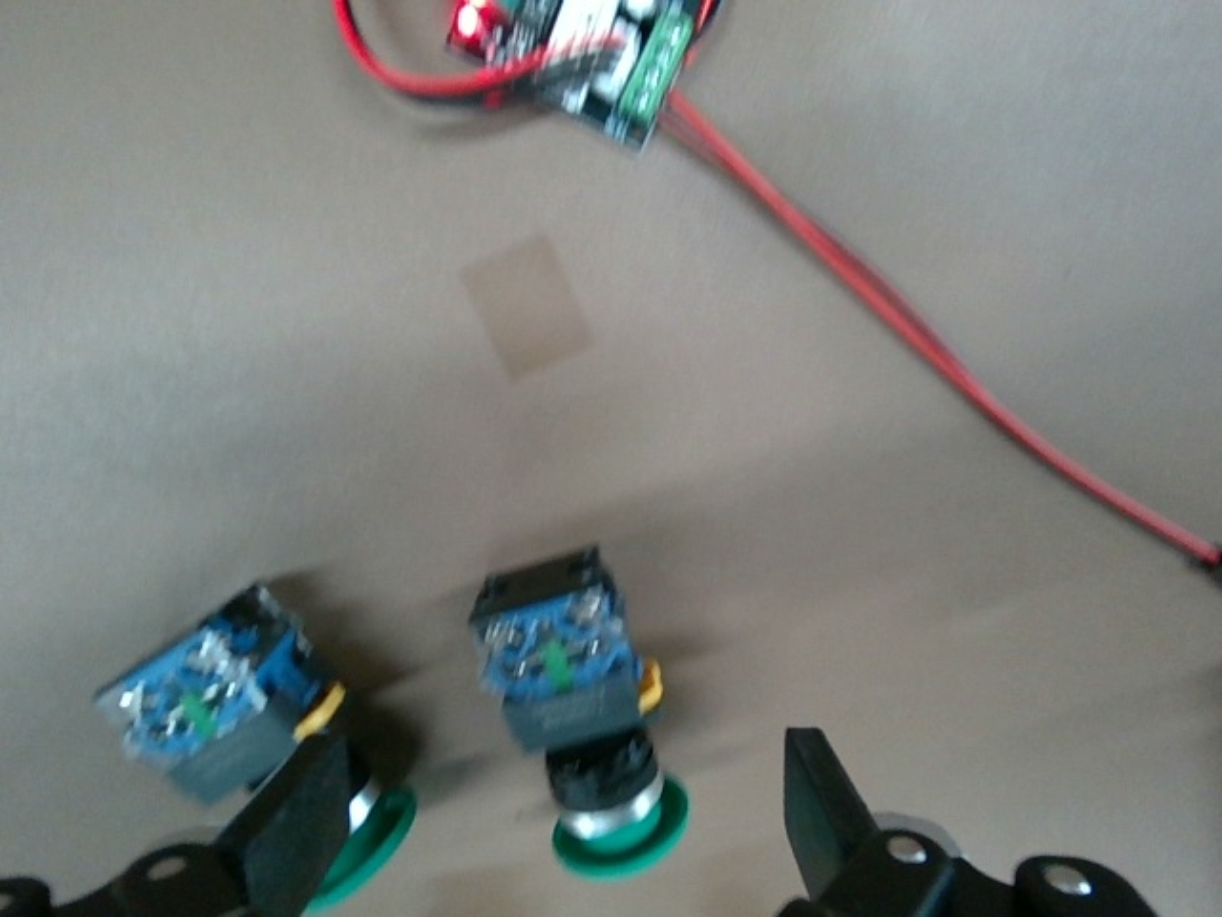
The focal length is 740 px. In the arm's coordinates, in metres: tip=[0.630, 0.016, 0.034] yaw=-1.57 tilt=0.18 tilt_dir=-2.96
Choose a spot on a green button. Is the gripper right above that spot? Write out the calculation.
Green button: pixel (568, 711)
Spot straight below the gripper: (572, 698)
Gap right in the image ≈ -0.001 m
Gap up in the image ≈ -0.003 m
Image right, in the arm's axes = (cos(yaw), sin(yaw)) = (cos(-1.57), sin(-1.57)) = (0.001, -1.000)
Image up, in the arm's axes = (-sin(yaw), cos(yaw)) = (1.000, 0.001)
Move = gap right × image right + gap up × image up = -0.001 × (0.001, -1.000) + (-0.003) × (1.000, 0.001) = (-0.003, 0.001) m
Target = tip + move = (0.630, 0.016) + (-0.003, 0.001) = (0.627, 0.017) m
Distance to move = √((-0.003)² + 0.001²) = 0.003 m
Lined up (within 0.02 m)? 0.003 < 0.02, so yes
